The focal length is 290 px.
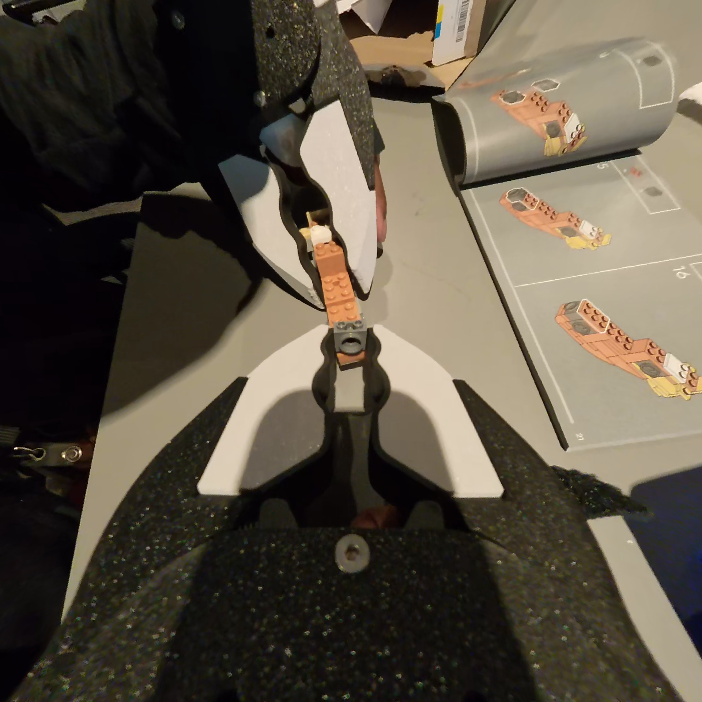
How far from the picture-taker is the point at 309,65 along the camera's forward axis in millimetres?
130

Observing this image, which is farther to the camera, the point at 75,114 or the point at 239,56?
the point at 75,114

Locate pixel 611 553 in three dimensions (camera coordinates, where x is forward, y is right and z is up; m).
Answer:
(0.125, 0.110, -0.086)

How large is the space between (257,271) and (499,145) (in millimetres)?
182

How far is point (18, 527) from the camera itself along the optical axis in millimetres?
135

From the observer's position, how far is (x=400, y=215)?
21.8cm

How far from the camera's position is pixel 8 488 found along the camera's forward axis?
0.453ft

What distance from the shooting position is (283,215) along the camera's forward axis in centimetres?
16.1

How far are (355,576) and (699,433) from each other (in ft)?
0.611

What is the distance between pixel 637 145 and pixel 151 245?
360 millimetres

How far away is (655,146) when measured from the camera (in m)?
0.212

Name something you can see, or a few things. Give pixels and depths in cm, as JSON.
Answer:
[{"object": "cardboard box", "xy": [418, 34], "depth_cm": 31.6}, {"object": "model", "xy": [336, 289], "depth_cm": 16.4}, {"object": "grey brick", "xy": [349, 335], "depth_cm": 14.0}, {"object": "dark sleeve", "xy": [95, 113], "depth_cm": 20.1}]

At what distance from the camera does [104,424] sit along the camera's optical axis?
0.178 m

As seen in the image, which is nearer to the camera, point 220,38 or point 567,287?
point 220,38

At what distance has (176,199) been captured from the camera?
25.8 centimetres

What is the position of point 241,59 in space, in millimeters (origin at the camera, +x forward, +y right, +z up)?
(131, -49, 129)

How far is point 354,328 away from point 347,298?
2.5cm

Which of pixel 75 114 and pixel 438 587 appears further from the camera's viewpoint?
pixel 75 114
